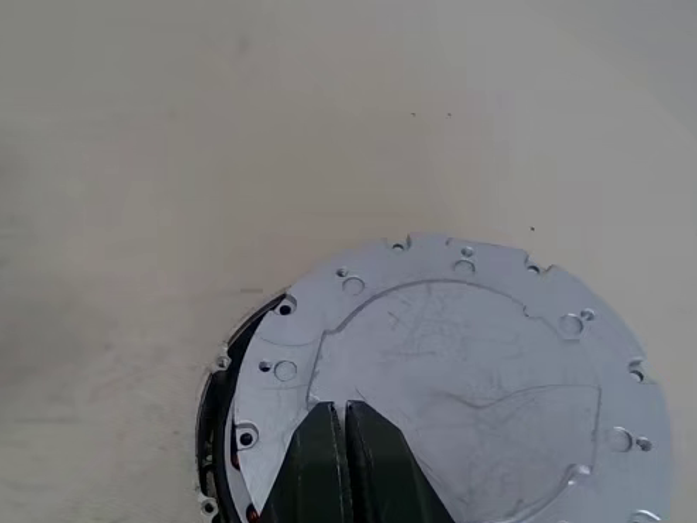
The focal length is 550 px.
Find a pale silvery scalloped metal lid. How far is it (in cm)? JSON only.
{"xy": [516, 388], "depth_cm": 10.7}
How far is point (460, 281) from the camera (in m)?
0.121
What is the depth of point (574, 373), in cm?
11.0
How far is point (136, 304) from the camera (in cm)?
16.7
